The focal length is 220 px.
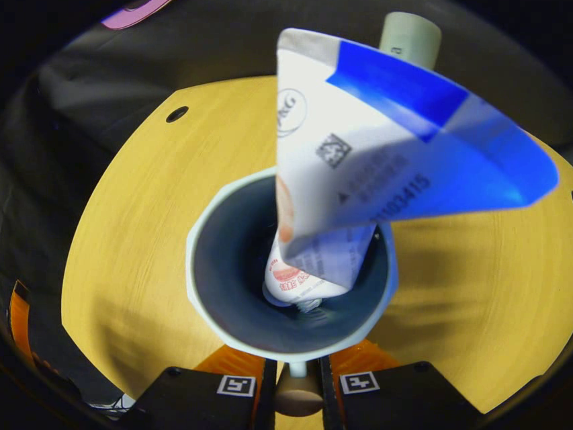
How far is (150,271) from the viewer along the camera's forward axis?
234mm

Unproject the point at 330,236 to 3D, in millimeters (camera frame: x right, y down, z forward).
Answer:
(13, 7, 64)

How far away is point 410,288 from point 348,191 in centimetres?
18.3

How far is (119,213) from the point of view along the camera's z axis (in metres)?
0.291

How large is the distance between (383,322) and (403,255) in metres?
0.076

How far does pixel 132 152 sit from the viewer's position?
0.358 m

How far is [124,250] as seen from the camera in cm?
25.7

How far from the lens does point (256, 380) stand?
0.193 feet

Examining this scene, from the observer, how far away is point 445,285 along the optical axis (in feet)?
0.533

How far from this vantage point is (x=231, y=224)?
91 mm

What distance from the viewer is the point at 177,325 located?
0.199 metres

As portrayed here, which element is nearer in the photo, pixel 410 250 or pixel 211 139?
pixel 410 250

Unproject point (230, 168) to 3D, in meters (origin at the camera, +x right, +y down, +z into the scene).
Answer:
(-0.073, -0.068, 0.269)

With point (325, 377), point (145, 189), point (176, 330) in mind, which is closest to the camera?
point (325, 377)

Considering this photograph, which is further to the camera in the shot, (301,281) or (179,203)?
(179,203)

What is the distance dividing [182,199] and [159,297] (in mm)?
149

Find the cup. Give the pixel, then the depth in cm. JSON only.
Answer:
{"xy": [213, 295], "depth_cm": 7.4}

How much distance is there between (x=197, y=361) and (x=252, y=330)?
19.4cm
